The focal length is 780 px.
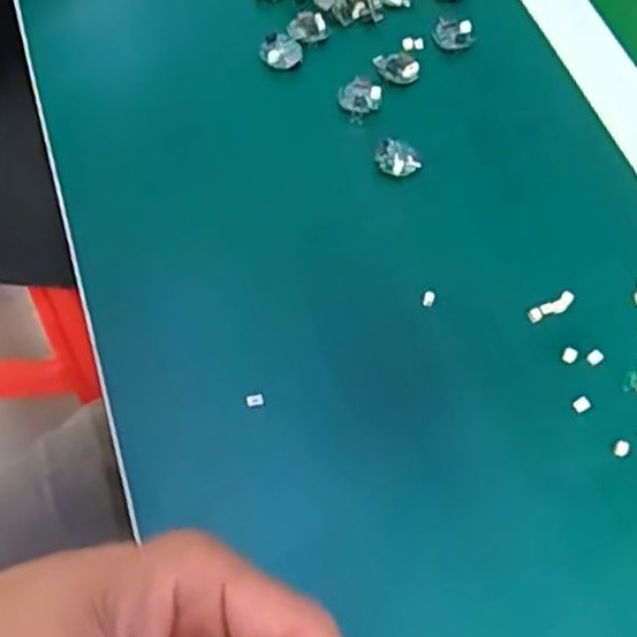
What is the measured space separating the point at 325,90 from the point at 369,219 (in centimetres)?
8.8

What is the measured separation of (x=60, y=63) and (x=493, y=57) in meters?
0.25

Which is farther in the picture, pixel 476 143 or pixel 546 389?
pixel 476 143

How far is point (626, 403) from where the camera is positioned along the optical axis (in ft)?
1.20

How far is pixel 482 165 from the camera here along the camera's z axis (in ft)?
1.37

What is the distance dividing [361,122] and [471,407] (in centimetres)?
17.1

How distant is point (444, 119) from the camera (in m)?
0.43

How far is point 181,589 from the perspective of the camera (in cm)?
20.9

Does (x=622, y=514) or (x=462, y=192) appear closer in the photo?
(x=622, y=514)

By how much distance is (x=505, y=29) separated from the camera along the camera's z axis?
46.8 centimetres

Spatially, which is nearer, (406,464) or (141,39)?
(406,464)

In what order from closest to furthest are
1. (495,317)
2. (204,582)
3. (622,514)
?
(204,582)
(622,514)
(495,317)

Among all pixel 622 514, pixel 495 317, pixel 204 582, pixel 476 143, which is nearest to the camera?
pixel 204 582

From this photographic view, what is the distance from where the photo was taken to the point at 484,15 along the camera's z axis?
0.47m

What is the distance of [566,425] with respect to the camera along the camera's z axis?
36.0 cm

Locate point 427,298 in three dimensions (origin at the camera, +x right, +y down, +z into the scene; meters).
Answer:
(0.053, -0.010, 0.382)

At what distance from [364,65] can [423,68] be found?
0.115ft

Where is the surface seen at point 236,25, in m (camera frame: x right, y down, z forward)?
(-0.048, -0.174, 0.462)

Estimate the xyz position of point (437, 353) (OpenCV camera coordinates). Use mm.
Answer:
(56, 16, 372)

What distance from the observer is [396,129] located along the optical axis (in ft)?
1.41

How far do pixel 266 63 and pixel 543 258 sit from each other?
18.9cm

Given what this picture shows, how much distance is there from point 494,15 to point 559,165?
0.383ft

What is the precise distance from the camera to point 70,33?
1.513 ft
